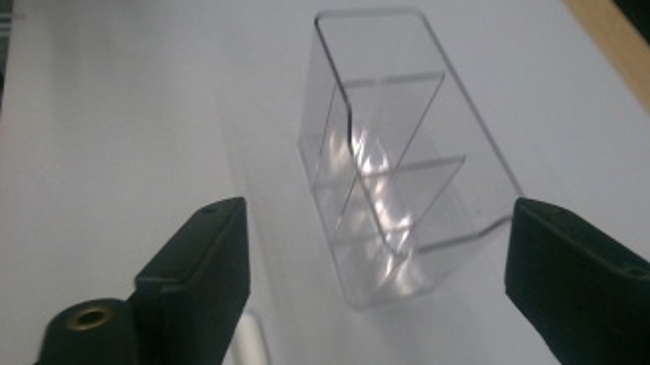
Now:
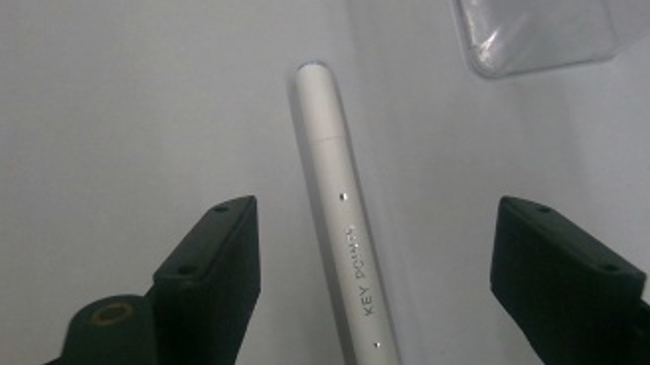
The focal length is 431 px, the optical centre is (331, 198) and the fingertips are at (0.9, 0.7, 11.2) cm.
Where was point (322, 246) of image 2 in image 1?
out of view
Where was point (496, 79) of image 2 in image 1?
[364, 310]
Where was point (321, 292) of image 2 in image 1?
out of view
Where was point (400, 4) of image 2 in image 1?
[298, 265]
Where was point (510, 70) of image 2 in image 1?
[371, 302]
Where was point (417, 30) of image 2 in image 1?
[310, 281]
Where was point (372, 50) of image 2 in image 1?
[283, 297]
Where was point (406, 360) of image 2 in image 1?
out of view
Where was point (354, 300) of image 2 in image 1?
out of view
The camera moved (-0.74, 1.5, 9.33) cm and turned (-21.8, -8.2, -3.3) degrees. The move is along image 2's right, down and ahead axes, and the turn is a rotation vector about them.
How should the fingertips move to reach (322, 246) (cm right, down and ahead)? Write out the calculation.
In image 1: out of view, so can't triangulate
Estimated depth ≈ 15.0 cm
Right of the camera = (x − centre x) × depth / focal length = (322 − 331) × 15.0 / 431 = -0.3 cm
Down from the camera = (y − centre y) × depth / focal length = (246 − 198) × 15.0 / 431 = 1.7 cm
From the fingertips = (right, down, depth) − fingertips = (-0.3, 1.7, 15.0) − (0.9, 0.7, 11.2) = (-1.2, 1.0, 3.8) cm
Would closing now pinch that exact spot? no
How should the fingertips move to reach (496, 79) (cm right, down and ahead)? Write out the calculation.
In image 1: (364, 310)
Lens distortion: small
Without the rotation = (364, 310) rotated by (21.8, 8.2, 3.3) degrees = (424, 147)
Disparity in x = 424 − 496 = -72 px
Pixels from centre = 424 − 331 = 93 px
Depth = (focal length × move right − pixels from centre × move ahead) / disparity = (431 × (-0.74) − 93 × 9.33) / (-72) = (-318.94 − 867.69) / (-72) = -1186.63 / (-72) = 16.5 cm
Right of the camera = (x − centre x) × depth / focal length = (496 − 331) × 16.5 / 431 = 6.3 cm
Down from the camera = (y − centre y) × depth / focal length = (79 − 198) × 16.5 / 431 = -4.6 cm
From the fingertips = (right, down, depth) − fingertips = (6.3, -4.6, 16.5) − (0.9, 0.7, 11.2) = (5.4, -5.3, 5.3) cm
Would closing now pinch that exact spot? no
